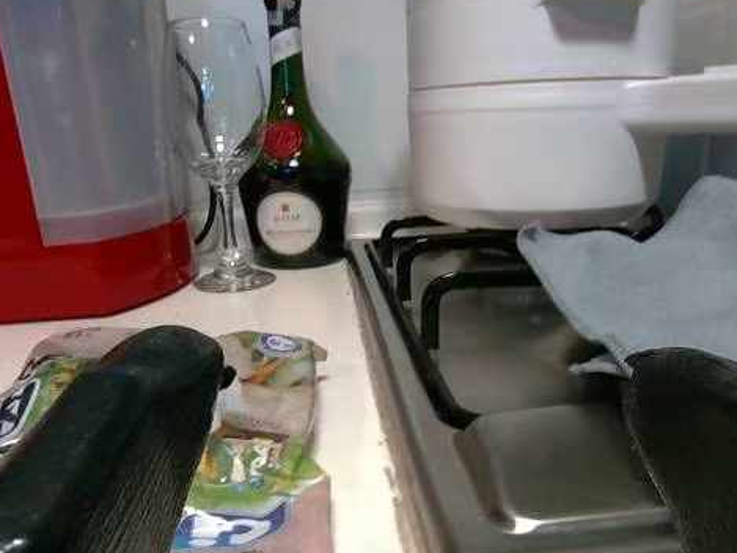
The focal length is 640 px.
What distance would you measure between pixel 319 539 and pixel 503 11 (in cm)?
33.1

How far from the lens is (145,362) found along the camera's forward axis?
79mm

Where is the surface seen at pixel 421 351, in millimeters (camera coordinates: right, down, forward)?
(25, 35, 294)

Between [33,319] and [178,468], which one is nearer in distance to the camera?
[178,468]

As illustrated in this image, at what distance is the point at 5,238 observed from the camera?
15.93 inches

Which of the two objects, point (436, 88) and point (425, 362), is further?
point (436, 88)

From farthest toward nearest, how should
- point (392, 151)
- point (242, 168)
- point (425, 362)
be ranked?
point (392, 151) → point (242, 168) → point (425, 362)

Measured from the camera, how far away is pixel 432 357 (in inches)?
11.64

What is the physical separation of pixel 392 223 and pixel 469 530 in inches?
13.77

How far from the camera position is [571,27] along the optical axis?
379 mm

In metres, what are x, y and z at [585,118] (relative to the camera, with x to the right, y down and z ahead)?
(0.132, -0.096, 0.388)

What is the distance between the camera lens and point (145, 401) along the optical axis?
7.2 cm

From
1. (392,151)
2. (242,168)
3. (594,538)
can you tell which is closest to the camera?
(594,538)

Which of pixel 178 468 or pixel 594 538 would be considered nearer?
pixel 178 468

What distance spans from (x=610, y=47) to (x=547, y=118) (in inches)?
2.16

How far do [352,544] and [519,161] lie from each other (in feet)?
0.933

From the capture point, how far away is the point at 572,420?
20.2 cm

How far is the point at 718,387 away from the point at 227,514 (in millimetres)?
138

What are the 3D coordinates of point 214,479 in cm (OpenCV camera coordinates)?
(-4.6, 6.1, 18.9)

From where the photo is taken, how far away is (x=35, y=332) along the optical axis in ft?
1.313

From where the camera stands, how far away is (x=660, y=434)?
0.092 metres

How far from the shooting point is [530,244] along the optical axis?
1.063ft

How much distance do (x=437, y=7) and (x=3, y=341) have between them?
0.342m
